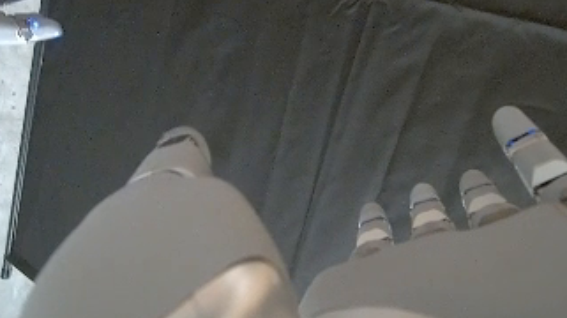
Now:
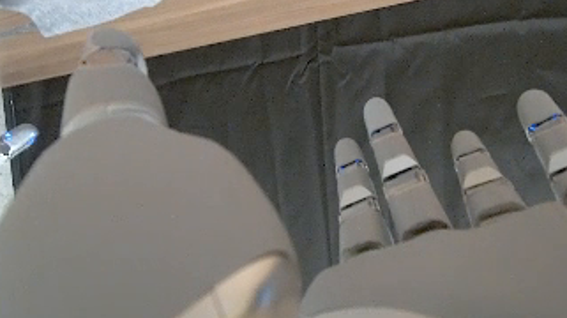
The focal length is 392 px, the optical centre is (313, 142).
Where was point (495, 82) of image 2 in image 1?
[545, 94]
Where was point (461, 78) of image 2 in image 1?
[512, 76]
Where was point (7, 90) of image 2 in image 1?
out of view
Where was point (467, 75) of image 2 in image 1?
[519, 75]
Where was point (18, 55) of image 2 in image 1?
out of view
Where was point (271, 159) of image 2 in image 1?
[290, 79]
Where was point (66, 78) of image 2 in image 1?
out of view
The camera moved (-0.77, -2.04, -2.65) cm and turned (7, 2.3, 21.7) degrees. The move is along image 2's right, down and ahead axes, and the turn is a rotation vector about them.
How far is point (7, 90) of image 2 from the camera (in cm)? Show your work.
Same point in image 1: out of view, so can't triangulate
Depth ≈ 89.4 cm
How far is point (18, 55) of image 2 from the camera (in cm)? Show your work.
Same point in image 1: out of view, so can't triangulate
Depth ≈ 65.4 cm
